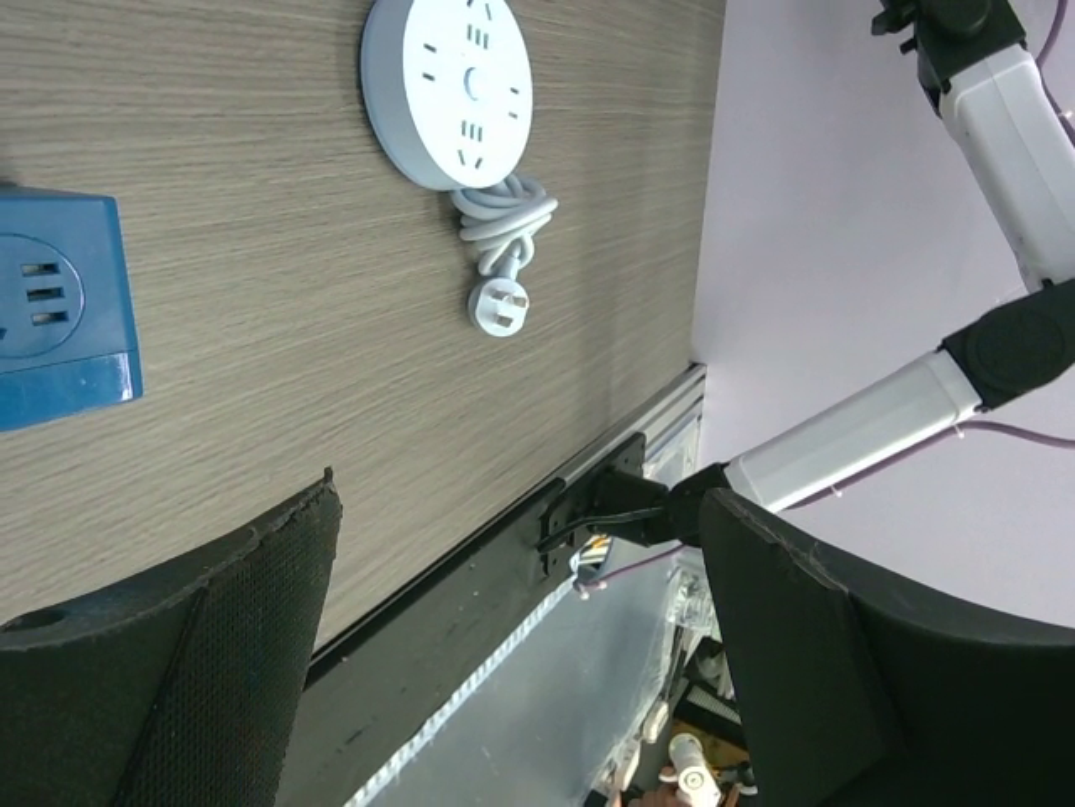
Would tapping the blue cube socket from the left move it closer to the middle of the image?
yes
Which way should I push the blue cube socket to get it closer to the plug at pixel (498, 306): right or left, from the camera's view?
right
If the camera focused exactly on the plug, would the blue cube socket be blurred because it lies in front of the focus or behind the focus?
in front of the focus
